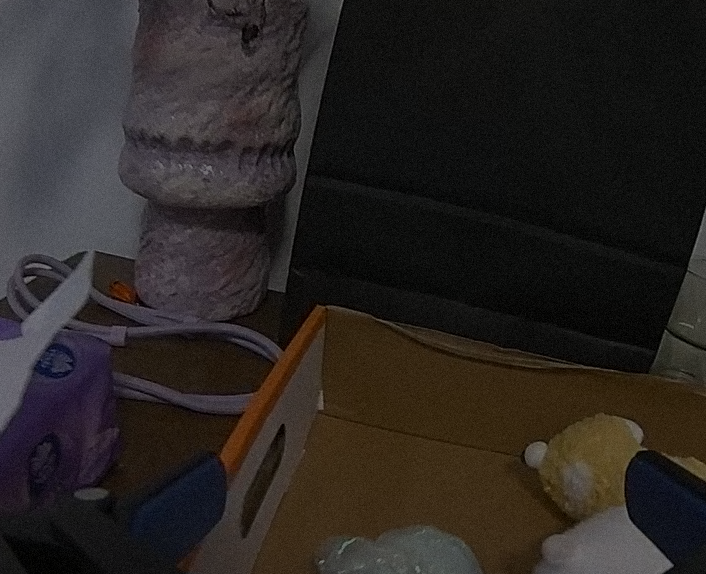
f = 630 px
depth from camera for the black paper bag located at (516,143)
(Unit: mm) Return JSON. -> {"result_mm": 373}
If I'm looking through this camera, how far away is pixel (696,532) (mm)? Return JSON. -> {"result_mm": 97}
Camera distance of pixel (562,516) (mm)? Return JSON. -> {"result_mm": 318}
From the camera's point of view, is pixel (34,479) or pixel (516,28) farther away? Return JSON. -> {"result": "pixel (516,28)"}
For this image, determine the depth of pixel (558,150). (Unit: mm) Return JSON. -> {"result_mm": 367}
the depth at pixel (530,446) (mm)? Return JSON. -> {"result_mm": 323}
